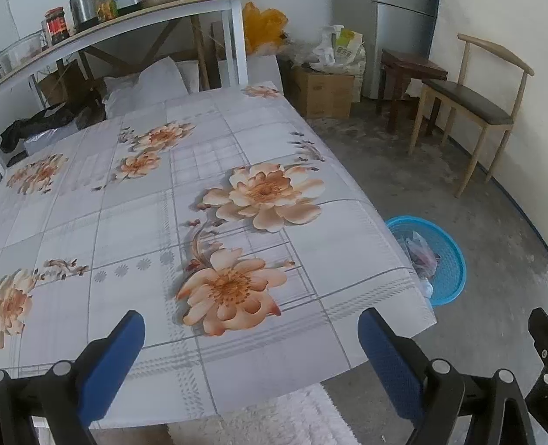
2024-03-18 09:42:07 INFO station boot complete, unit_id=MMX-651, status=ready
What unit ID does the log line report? The unit ID is MMX-651.
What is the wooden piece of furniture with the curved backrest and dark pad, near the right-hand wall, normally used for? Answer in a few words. Sitting on
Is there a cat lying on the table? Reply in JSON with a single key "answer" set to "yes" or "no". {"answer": "no"}
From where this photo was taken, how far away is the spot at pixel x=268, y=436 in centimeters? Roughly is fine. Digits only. 15
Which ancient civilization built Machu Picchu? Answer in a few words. The Inca
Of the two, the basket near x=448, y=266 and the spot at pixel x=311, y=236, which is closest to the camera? spot at pixel x=311, y=236
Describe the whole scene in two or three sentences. A table covered with a pale cloth printed with large orange-brown flowers fills most of the view, with dark gripper fingers at the bottom edge. A white shelf holding jars and containers stands at the upper left, with bags and a cardboard box behind the table. On the grey floor to the right are a round blue tub with plastic in it, a wooden chair and a small dark stool.
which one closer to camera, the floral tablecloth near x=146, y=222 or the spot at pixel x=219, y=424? spot at pixel x=219, y=424
